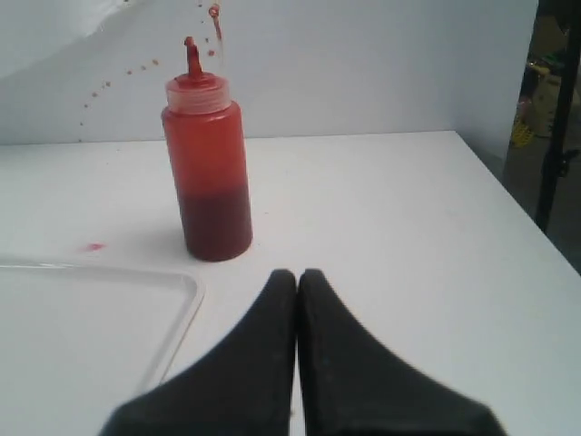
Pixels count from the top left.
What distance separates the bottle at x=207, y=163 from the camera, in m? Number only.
0.400
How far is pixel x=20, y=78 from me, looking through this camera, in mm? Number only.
683
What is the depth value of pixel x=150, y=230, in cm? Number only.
51.0
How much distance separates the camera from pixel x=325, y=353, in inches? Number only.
3.0
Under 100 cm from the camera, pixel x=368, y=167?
Yes.
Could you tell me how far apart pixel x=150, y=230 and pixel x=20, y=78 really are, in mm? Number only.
373
